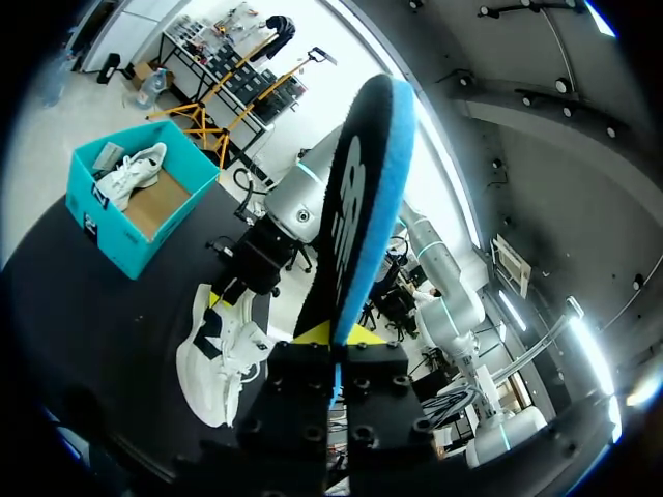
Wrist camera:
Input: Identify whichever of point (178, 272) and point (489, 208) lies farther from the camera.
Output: Point (489, 208)
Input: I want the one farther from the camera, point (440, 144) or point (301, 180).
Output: Point (440, 144)
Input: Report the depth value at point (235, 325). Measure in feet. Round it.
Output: 1 ft
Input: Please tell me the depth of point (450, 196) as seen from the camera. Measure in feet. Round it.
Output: 12 ft
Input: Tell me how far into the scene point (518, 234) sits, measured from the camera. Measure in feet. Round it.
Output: 12 ft
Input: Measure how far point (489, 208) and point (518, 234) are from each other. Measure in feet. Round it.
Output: 3 ft
